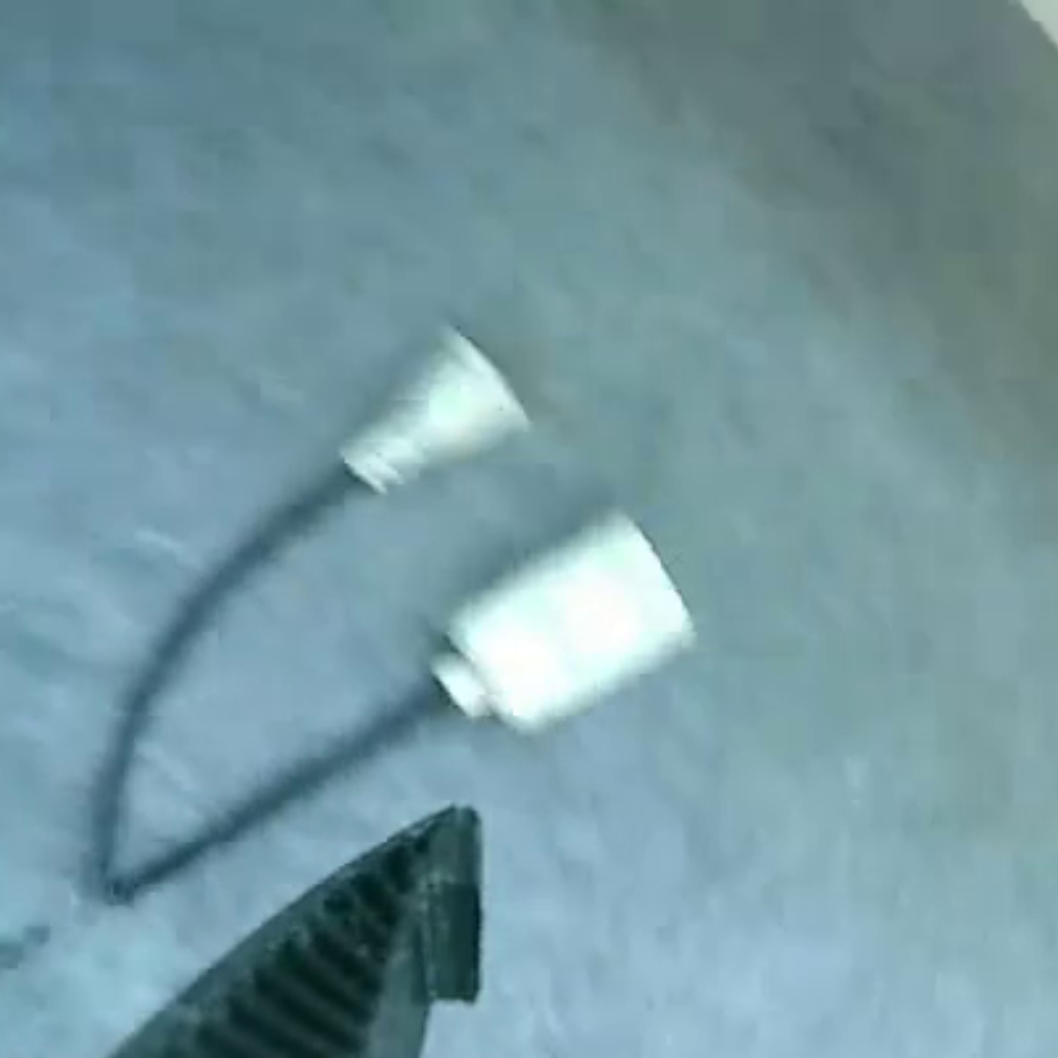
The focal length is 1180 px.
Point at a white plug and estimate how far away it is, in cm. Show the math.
Position in the image: (593, 617)
Endpoints: (453, 699), (665, 571)
Size in the image = √((665 − 453)² + (699 − 571)²) = 248 px
True size ≈ 6.1 cm
Distance = focal length × true size ÷ size in the image = 1180 × 6.1 ÷ 248 = 29.0 cm
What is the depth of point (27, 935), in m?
0.256
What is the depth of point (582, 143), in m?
0.296
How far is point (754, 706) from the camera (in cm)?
30.7
